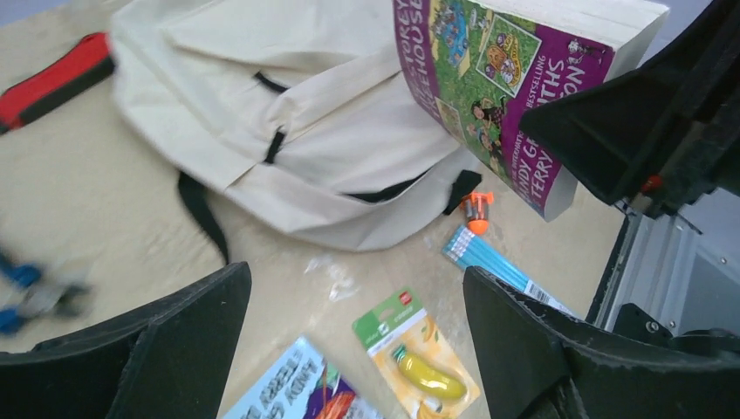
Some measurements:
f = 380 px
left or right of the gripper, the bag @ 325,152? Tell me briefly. For the bag @ 325,152, it's left.
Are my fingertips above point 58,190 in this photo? No.
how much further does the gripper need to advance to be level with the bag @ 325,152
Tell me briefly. Roughly 21.8 centimeters ahead of the tips.
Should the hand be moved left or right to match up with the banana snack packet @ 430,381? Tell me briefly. Right.
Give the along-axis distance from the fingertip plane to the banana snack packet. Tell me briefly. Looks like 3.7 centimeters.
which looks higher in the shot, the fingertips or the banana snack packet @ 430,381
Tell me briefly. In the shot, the fingertips appear higher than the banana snack packet @ 430,381.
